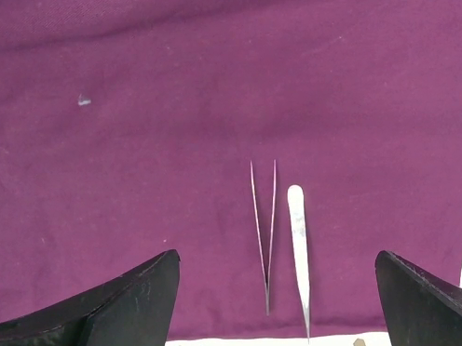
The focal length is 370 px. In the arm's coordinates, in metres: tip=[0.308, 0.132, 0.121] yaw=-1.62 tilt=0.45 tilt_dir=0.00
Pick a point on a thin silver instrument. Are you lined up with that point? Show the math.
Thin silver instrument: pixel (294, 192)
Going straight down, the gripper lands at: (282, 176)
Error right in the picture ≈ 0.009 m
Error up in the picture ≈ -0.012 m
Picture right, in the arm's axes = (cos(yaw), sin(yaw)) = (cos(-1.62), sin(-1.62)) = (-0.049, -0.999)
Picture up, in the arm's axes = (-sin(yaw), cos(yaw)) = (0.999, -0.049)
Move = error right · picture right + error up · picture up = 0.009 · (-0.049, -0.999) + (-0.012) · (0.999, -0.049) = (-0.012, -0.008) m
Target = tip + move = (0.308, 0.132) + (-0.012, -0.008) = (0.296, 0.124) m
Length of the move = √((-0.012)² + (-0.008)²) = 0.014 m
Lined up (within 0.02 m)? 0.014 < 0.02, so yes
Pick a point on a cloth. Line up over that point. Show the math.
Cloth: pixel (129, 102)
Going straight down, the gripper lands at: (282, 176)
Error right in the picture ≈ -0.096 m
Error up in the picture ≈ 0.049 m
Picture right, in the arm's axes = (cos(yaw), sin(yaw)) = (cos(-1.62), sin(-1.62)) = (-0.049, -0.999)
Picture up, in the arm's axes = (-sin(yaw), cos(yaw)) = (0.999, -0.049)
Move = error right · picture right + error up · picture up = -0.096 · (-0.049, -0.999) + 0.049 · (0.999, -0.049) = (0.054, 0.094) m
Target = tip + move = (0.308, 0.132) + (0.054, 0.094) = (0.362, 0.226) m
Length of the move = √(0.054² + 0.094²) = 0.108 m
Already lined up (within 0.02 m)? 0.108 ≥ 0.02, so no
